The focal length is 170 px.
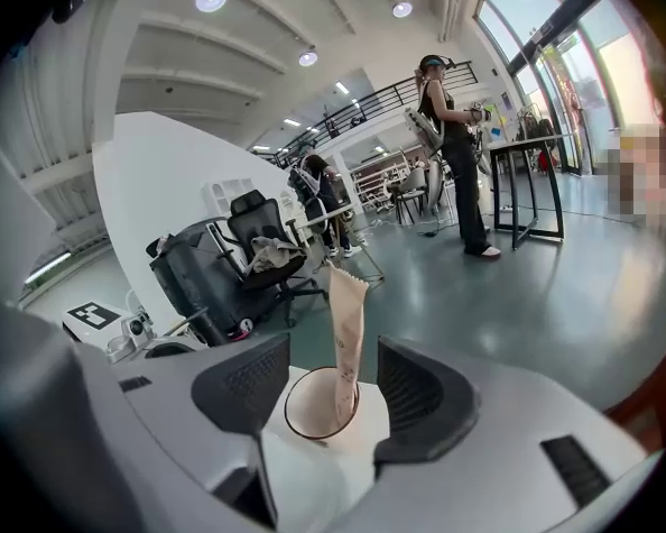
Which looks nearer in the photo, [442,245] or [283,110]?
[442,245]

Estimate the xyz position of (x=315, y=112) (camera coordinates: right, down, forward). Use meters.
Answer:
(-0.711, -5.898, 5.067)

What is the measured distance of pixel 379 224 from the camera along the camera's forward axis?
3.16 m

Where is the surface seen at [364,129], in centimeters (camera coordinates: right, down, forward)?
(99.1, -429.1, 432.9)

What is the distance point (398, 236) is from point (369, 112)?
512.6 cm

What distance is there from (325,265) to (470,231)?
1.70 meters

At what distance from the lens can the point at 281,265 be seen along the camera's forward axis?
1.26 metres

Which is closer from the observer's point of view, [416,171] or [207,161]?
[416,171]

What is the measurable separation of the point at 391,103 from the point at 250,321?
21.077 feet

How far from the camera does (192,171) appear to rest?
2.16m

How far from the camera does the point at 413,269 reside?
132.1 centimetres

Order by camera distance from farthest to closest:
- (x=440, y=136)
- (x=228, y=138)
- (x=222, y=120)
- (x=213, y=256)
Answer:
(x=228, y=138), (x=222, y=120), (x=213, y=256), (x=440, y=136)

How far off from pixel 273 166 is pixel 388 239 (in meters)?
3.61

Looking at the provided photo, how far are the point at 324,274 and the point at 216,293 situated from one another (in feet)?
3.85

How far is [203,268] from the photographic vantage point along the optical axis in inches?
47.58

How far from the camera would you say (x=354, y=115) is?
4542 millimetres

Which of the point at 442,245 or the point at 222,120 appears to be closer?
the point at 442,245

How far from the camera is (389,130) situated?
4523 millimetres

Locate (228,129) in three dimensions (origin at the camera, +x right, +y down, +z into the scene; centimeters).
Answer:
(-451.3, -571.4, 523.5)

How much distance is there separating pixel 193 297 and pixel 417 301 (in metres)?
1.78

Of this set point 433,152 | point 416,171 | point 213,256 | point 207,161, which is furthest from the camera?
point 207,161

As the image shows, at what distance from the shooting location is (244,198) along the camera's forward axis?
147.4cm

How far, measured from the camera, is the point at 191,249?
44.87 inches
